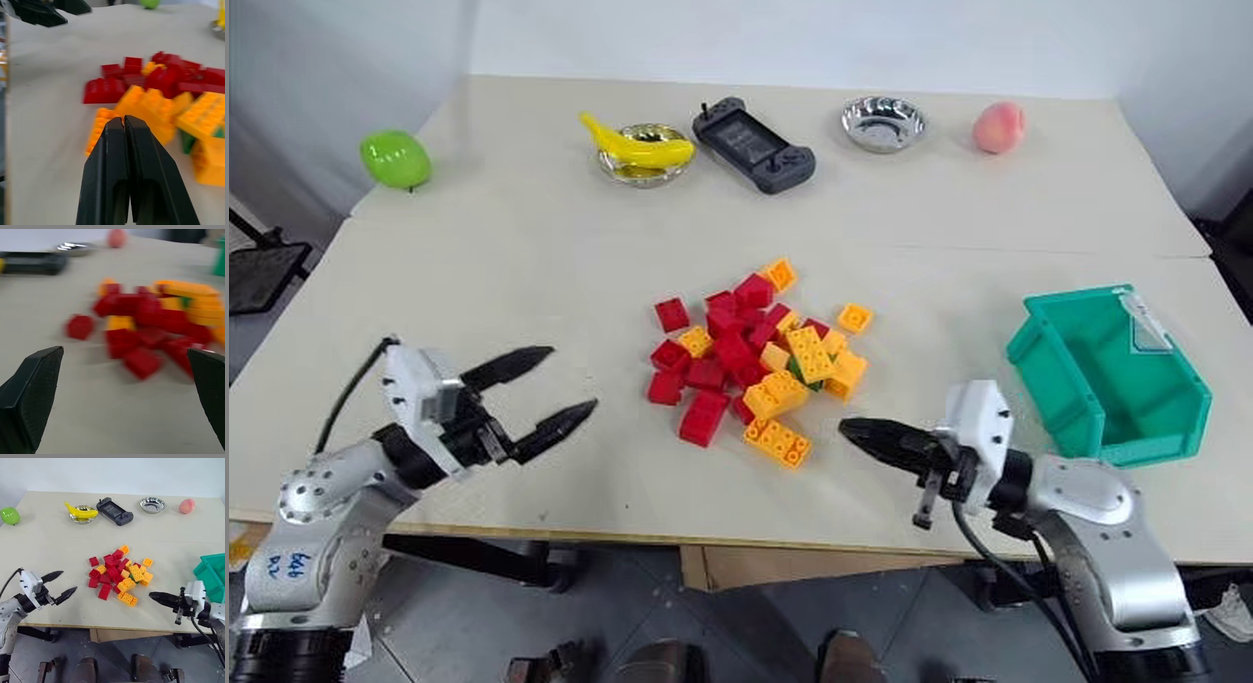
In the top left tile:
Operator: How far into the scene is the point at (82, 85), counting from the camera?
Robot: 27.7cm.
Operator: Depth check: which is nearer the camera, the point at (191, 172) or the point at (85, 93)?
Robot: The point at (191, 172).
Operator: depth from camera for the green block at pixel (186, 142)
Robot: 18.6cm.
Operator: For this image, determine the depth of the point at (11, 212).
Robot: 14.0cm.
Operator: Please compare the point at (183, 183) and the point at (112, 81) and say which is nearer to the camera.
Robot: The point at (183, 183).
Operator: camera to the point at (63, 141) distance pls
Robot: 19.4cm.
